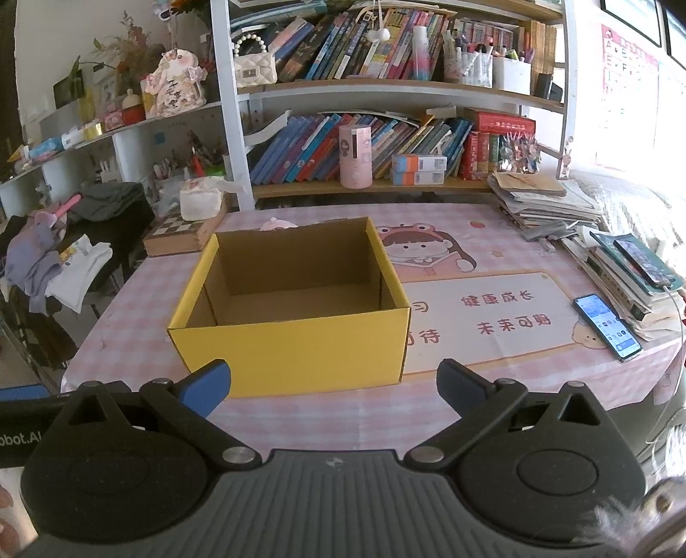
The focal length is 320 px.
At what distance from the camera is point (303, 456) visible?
0.055m

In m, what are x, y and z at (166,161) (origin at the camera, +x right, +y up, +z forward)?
(-0.578, 0.432, 0.949)

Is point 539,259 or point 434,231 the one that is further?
point 434,231

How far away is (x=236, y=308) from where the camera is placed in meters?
0.497

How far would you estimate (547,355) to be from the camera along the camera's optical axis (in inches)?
14.62

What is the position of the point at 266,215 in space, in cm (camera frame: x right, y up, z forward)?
(-17.0, 18.1, 80.7)

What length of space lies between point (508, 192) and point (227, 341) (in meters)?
0.715

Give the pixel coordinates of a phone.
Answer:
(607,326)

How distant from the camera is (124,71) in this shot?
729 mm

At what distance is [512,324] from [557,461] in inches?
17.75

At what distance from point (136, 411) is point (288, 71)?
0.869 m

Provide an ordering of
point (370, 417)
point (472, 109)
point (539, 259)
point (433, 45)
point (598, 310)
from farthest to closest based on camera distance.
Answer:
point (472, 109) → point (433, 45) → point (539, 259) → point (598, 310) → point (370, 417)

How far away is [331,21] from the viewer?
621 millimetres

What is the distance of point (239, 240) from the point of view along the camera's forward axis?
0.472 metres

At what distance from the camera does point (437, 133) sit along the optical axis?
803 millimetres

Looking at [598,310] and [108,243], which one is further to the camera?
[108,243]

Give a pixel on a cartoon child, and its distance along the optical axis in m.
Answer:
(429, 253), 0.608 m

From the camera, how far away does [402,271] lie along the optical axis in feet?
1.851

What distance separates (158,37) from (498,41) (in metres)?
1.069

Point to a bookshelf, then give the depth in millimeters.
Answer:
(386, 146), 829 millimeters

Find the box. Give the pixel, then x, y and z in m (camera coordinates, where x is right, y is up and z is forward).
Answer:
[296,356], at (-0.036, -0.073, 0.321)
